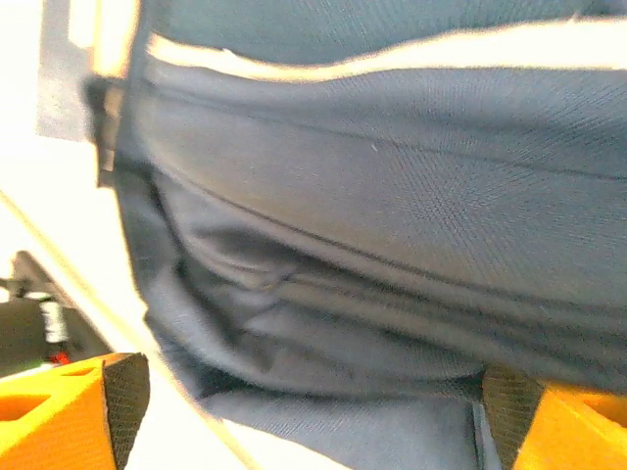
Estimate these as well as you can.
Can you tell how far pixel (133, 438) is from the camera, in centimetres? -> 9.0 cm or so.
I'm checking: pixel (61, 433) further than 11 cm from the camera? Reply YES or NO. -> NO
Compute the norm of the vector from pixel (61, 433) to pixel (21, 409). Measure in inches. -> 0.6 in
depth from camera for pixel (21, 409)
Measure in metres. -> I'd estimate 0.073 m.
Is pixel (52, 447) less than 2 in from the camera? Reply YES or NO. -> NO
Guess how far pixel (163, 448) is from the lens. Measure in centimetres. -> Roughly 26.8 cm.
